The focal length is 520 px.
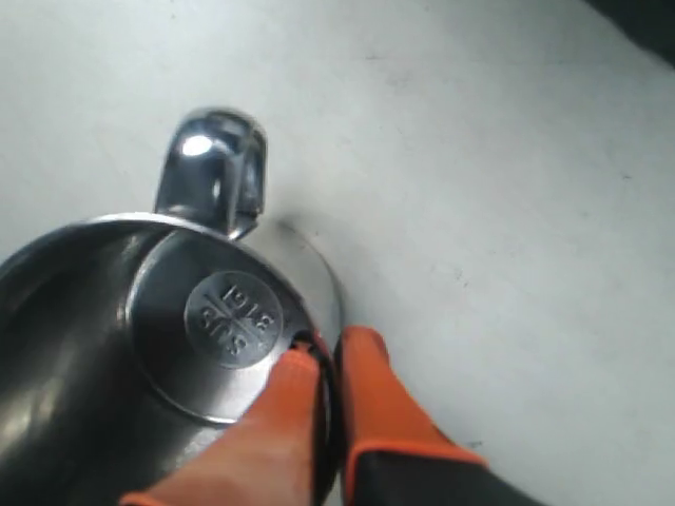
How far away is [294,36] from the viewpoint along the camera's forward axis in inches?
6.89

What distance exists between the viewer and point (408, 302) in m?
0.182

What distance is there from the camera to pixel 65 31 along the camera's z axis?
0.581 ft

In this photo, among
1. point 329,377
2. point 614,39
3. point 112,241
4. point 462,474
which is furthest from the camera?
point 614,39

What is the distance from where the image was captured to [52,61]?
0.178 metres

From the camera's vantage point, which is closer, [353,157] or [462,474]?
[462,474]

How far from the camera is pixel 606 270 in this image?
0.586 ft

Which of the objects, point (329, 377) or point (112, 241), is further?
point (112, 241)

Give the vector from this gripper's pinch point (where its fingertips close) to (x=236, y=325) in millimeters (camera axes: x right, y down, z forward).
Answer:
(-27, -6, 26)

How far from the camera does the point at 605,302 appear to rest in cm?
17.9

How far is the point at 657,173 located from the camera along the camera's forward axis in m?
0.175

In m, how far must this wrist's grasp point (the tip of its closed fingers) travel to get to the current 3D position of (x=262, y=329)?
0.033

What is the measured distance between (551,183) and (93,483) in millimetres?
162

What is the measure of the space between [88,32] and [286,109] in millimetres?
71

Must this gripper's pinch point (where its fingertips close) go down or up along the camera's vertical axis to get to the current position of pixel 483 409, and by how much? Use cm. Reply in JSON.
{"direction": "down", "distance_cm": 3.1}

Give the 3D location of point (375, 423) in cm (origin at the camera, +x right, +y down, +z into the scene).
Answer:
(0.6, 2.9, 7.8)

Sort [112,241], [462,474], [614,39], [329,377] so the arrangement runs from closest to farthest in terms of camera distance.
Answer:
[462,474] → [329,377] → [112,241] → [614,39]

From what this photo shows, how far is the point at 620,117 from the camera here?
0.572 feet

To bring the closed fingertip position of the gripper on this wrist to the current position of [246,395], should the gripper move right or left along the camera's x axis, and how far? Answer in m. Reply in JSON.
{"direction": "left", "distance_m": 0.025}

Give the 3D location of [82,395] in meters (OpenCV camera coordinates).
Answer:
(-0.066, 0.042, 0.136)

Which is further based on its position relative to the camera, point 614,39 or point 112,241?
point 614,39

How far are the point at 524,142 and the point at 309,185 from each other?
0.074 meters

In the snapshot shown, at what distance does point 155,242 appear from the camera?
138 mm

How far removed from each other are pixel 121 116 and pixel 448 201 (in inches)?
4.55

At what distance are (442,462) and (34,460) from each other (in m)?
0.106

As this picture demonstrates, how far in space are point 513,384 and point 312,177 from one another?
100 millimetres

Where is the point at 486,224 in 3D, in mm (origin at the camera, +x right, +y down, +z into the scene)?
(52, -3, 179)
